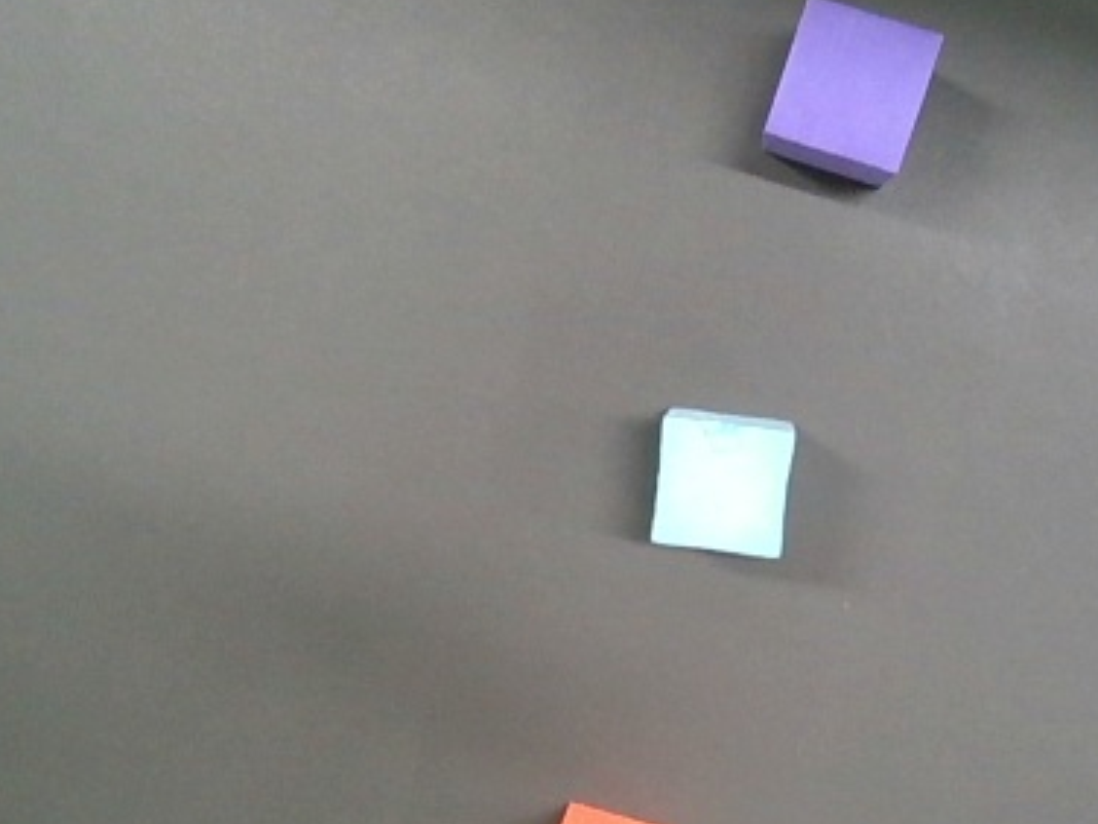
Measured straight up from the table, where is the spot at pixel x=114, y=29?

About 0.0 cm

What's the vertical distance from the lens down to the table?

About 57.6 cm

